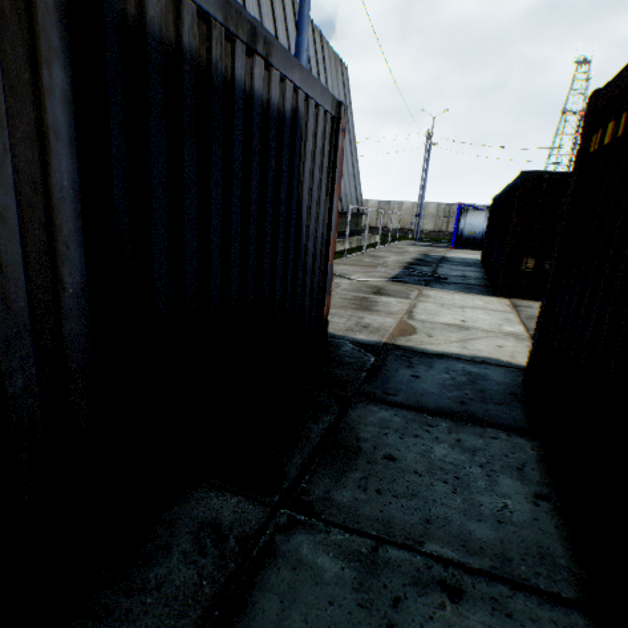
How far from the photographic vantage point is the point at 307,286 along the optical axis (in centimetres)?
489

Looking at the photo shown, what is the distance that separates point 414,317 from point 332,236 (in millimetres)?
3423

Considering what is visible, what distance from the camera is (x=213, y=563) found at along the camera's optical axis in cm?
210

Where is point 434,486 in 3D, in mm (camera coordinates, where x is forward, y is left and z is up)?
(2973, -831, -1205)

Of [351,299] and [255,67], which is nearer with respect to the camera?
[255,67]

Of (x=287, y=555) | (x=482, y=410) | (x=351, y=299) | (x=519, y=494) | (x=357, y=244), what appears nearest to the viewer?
(x=287, y=555)

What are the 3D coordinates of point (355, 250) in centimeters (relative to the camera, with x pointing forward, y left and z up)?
(2388, -218, 345)

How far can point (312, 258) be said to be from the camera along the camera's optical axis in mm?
4931

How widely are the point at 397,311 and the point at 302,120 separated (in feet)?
17.2

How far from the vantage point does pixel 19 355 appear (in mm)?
1576

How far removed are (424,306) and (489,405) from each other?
5.13m

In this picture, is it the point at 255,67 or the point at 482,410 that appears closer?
the point at 255,67

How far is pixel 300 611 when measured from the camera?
1.90m

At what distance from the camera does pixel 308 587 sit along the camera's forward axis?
2030 millimetres

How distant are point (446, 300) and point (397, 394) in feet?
20.5

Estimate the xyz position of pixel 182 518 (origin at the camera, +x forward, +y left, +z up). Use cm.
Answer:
(239, 78, -121)

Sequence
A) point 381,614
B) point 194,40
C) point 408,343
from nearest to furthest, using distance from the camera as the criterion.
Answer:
point 381,614
point 194,40
point 408,343

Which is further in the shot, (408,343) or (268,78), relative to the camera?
(408,343)

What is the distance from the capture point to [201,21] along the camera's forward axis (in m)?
2.46

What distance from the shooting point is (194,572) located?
6.66ft

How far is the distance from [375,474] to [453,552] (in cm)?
77

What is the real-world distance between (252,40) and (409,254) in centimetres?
2114

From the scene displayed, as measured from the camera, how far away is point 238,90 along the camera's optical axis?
2908mm
